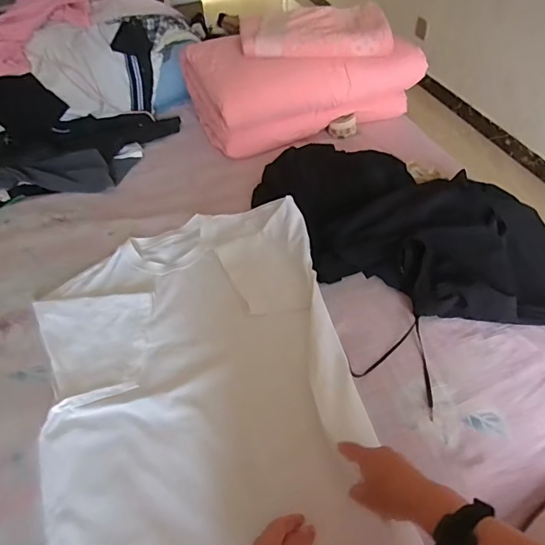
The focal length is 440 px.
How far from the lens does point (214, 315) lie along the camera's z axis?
31.99 inches

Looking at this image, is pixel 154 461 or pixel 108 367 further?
pixel 108 367

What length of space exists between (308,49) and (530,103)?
4.226 ft

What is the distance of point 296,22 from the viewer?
1.142 meters

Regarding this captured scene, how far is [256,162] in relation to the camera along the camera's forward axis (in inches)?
45.08

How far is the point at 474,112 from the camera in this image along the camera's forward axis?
212.1 centimetres

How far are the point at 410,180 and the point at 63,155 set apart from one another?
872 millimetres

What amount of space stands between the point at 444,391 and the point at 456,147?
1791 millimetres

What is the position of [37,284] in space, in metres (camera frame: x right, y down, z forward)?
(-0.479, 0.026, 0.922)

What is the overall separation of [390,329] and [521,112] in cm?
165.8

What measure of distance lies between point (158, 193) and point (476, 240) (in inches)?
29.11

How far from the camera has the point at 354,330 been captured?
753 mm

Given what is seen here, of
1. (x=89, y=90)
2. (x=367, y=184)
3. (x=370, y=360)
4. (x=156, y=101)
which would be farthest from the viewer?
(x=156, y=101)

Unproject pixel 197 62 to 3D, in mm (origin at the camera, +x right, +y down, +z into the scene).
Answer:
(-193, -543, 1157)

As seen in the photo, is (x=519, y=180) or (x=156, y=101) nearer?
(x=156, y=101)

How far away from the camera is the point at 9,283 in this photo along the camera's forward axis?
36.73 inches

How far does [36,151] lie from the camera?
1156 millimetres

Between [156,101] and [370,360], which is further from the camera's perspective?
[156,101]

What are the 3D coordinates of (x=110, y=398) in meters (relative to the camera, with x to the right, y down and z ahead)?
(-0.263, 0.206, 0.728)

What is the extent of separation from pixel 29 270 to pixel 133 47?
0.744 meters

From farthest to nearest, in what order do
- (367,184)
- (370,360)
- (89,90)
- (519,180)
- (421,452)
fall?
1. (519,180)
2. (89,90)
3. (367,184)
4. (370,360)
5. (421,452)

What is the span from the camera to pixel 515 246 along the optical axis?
812 millimetres

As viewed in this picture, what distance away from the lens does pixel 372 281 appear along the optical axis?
0.832 m
